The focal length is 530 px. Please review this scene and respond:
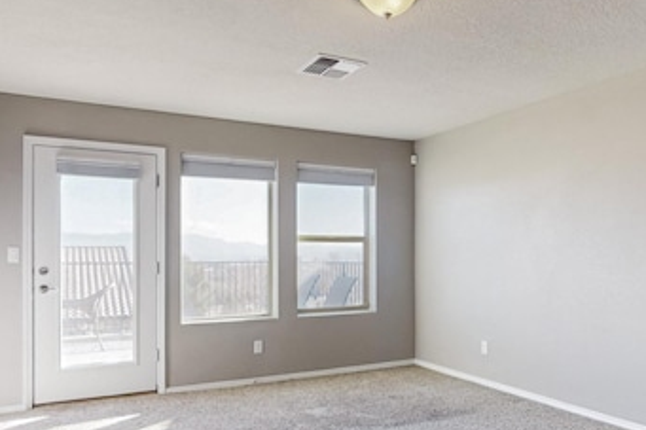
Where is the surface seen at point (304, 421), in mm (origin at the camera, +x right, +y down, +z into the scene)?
(-146, 1469, 3657)

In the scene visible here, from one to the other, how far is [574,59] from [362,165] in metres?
2.27

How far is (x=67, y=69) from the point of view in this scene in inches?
134

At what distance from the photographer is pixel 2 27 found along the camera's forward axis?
2.78 metres

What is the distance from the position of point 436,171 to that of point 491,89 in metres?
1.46

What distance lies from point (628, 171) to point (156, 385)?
389 cm

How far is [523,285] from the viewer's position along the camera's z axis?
4581 millimetres

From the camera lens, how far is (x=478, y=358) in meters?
4.93

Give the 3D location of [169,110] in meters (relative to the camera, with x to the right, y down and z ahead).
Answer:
(-1.31, -0.87, 4.42)

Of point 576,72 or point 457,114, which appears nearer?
point 576,72

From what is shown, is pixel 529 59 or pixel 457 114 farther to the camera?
pixel 457 114

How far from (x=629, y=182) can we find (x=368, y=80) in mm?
1919

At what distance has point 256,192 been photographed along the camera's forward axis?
4.94 meters

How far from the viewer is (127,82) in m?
3.70

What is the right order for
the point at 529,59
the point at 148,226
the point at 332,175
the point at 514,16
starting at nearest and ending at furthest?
the point at 514,16
the point at 529,59
the point at 148,226
the point at 332,175

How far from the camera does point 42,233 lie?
3841 millimetres

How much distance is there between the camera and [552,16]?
2.95 metres

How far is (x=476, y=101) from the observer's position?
4.48 metres

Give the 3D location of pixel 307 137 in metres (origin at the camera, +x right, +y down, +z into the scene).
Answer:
(-0.17, -0.73, 5.18)

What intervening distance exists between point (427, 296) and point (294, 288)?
1455mm

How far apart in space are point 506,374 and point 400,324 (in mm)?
1229

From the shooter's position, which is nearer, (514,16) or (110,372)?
(514,16)

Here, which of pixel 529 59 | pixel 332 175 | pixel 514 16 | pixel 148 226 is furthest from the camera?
pixel 332 175
